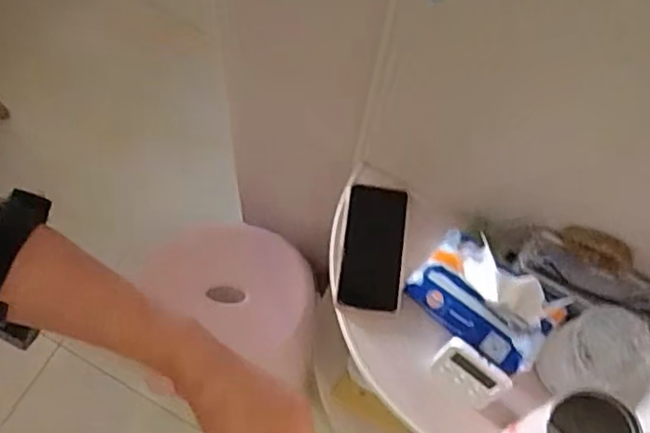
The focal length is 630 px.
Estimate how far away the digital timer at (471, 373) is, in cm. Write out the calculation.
Edges: (439, 349), (499, 397)
Physical size ~ 8.3 cm
Apparent size = sqrt((499 - 439)**2 + (397 - 349)**2) = 77 px
Depth = focal length * physical size / apparent size = 630 * 8.3 / 77 = 67.9 cm
